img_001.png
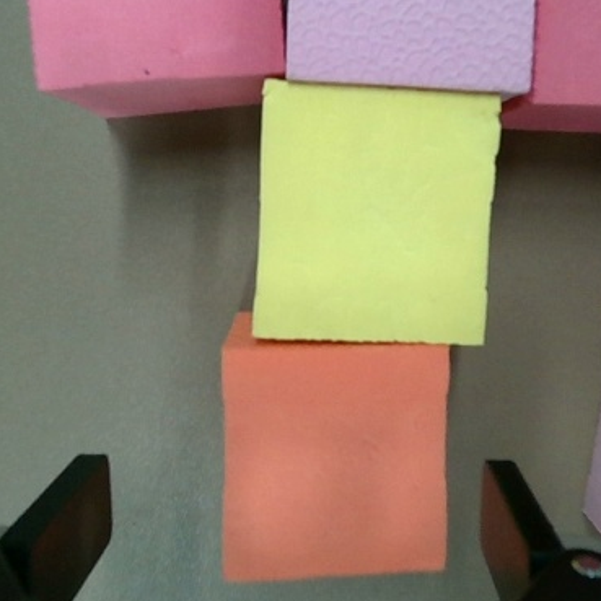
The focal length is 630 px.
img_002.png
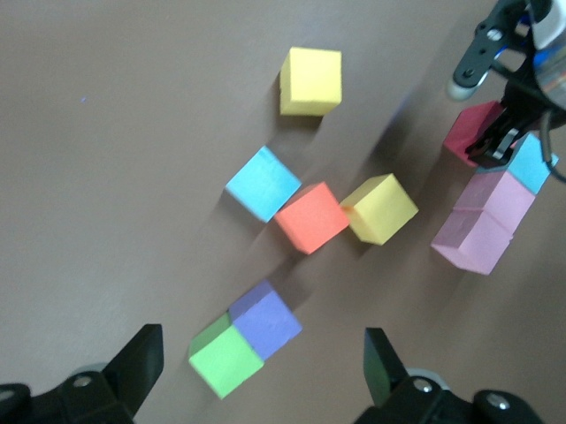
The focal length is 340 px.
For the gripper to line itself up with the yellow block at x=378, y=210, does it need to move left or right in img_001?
right
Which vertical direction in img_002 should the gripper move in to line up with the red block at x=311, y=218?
up
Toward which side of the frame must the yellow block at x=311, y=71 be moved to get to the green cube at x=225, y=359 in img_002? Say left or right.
left
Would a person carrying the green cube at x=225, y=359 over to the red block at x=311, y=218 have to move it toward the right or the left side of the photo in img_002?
right
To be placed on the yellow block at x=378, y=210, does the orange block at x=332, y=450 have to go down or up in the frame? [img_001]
up
